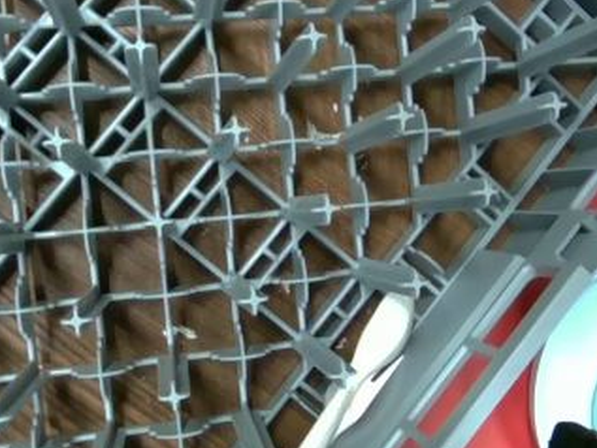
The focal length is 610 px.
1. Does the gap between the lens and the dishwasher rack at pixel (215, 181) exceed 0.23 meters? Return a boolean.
true
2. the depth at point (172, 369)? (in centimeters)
33.1 centimeters
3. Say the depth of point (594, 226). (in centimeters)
30.0 centimeters
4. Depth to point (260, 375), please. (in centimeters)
34.8 centimeters
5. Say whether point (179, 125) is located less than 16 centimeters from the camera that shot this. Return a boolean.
false
